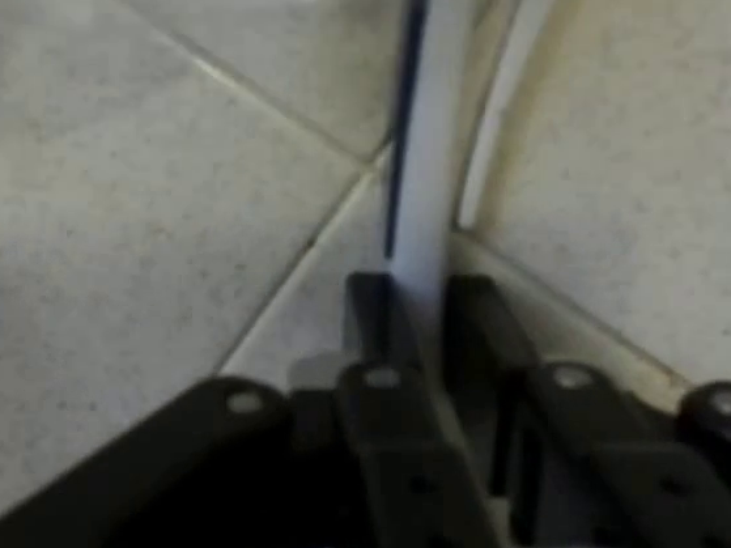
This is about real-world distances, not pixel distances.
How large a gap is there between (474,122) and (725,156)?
43mm

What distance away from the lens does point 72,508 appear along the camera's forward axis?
98mm

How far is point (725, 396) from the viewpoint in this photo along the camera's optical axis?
12.9 centimetres

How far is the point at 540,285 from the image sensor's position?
17.7 centimetres

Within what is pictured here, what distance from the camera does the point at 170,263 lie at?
0.172 meters

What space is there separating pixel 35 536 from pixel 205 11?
0.096 meters

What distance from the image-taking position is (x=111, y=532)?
95 millimetres

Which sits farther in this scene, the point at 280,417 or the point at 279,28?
the point at 279,28

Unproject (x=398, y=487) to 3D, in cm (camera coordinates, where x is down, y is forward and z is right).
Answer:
(2.2, 9.9, 0.3)

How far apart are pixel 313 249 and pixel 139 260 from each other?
0.104ft

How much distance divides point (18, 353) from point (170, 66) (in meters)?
0.062

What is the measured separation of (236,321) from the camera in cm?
17.6

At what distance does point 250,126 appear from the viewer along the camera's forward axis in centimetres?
16.5

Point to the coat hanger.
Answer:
[436,130]

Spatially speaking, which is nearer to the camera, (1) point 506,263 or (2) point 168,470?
(2) point 168,470

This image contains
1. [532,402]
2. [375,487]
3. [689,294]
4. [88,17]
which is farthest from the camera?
[689,294]

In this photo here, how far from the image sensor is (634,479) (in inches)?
4.11

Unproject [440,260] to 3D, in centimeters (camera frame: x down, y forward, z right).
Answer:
(-0.2, 17.2, 1.3)
